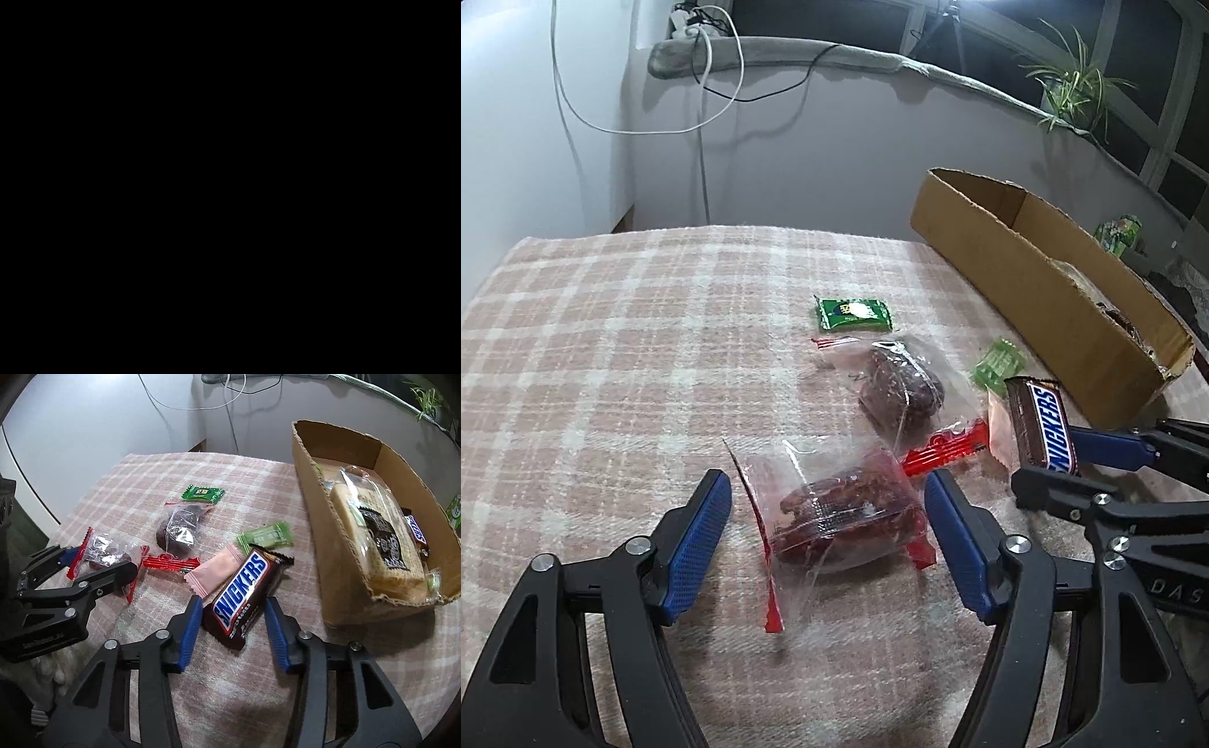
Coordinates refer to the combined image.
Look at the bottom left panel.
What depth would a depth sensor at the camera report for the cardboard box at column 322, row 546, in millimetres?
112
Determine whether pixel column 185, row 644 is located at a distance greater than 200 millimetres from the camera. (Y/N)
N
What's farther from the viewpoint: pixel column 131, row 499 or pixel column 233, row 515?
pixel column 131, row 499
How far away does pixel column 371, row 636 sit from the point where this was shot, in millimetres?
95
